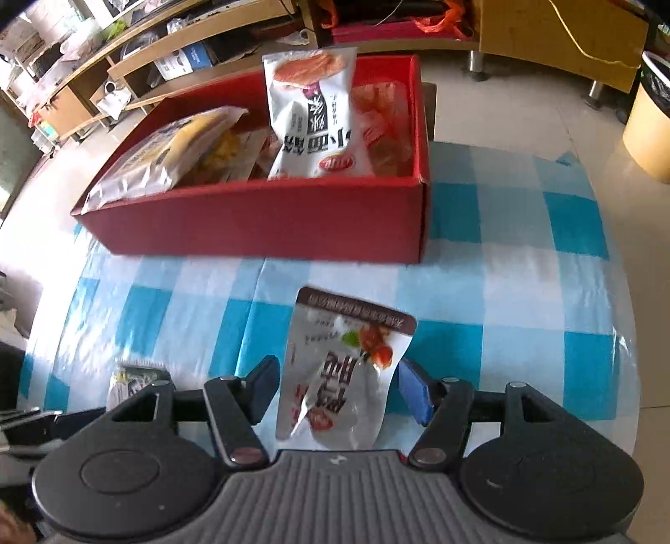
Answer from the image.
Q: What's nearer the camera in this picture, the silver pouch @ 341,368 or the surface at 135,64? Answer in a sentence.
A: The silver pouch @ 341,368 is the nearer one.
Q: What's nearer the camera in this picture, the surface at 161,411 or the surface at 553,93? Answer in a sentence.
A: The surface at 161,411 is the nearer one.
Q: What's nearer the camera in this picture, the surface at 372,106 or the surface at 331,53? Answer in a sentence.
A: The surface at 331,53 is the nearer one.
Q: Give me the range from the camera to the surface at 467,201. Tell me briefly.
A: About 20 cm from the camera.
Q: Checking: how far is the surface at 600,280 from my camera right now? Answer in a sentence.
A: I'd say 16 cm.
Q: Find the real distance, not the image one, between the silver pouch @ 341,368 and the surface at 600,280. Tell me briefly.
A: ~19 cm
